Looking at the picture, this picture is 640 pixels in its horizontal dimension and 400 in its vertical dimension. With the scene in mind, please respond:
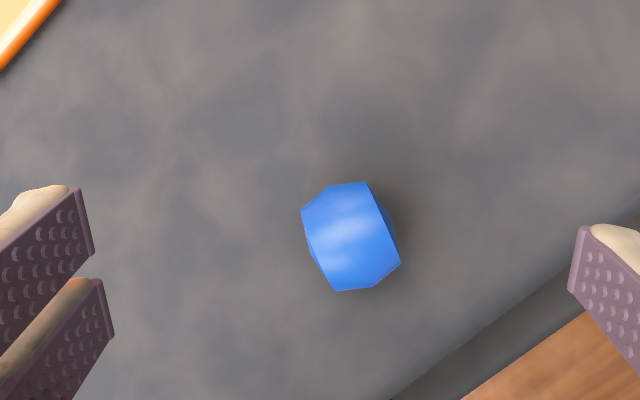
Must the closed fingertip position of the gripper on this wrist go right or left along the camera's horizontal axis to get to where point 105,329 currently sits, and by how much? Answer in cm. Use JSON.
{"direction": "left", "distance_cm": 6.0}

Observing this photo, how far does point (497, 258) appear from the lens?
0.206m

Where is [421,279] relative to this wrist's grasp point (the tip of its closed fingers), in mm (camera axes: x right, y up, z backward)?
(40, -18, -86)

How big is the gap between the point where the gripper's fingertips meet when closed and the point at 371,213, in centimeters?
5.9

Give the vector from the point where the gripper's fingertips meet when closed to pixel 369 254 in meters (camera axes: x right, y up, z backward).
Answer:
(0.015, -0.004, -0.055)

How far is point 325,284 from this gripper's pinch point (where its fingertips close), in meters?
0.105

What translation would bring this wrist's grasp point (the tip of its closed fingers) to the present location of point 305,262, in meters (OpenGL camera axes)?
(-0.010, -0.013, -0.106)

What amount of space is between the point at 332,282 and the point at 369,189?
3.8cm

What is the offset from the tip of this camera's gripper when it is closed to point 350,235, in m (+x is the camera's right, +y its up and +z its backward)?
(0.008, 0.003, -0.053)

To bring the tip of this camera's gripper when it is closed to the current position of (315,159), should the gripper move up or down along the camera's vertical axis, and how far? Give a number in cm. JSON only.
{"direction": "up", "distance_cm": 3.4}

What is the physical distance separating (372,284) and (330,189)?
0.040 meters

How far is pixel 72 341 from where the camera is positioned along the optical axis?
12.0 centimetres

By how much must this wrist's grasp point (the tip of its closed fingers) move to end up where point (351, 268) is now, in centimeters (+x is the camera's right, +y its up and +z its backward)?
(0.8, -1.0, -5.7)

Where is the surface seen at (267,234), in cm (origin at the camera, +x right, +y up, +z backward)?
(-2.5, -1.6, -24.4)

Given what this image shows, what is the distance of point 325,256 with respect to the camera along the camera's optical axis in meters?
0.189

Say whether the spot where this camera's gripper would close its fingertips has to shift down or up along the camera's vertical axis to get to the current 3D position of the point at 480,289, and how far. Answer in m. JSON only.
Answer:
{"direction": "down", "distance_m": 0.021}

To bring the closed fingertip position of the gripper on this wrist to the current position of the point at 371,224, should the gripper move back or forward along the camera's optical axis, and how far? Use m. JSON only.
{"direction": "forward", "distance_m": 0.055}

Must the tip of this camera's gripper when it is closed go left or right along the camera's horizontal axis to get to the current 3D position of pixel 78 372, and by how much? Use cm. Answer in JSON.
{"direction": "left", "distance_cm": 6.1}

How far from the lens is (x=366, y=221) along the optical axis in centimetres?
18.7

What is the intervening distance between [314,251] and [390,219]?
3.3cm
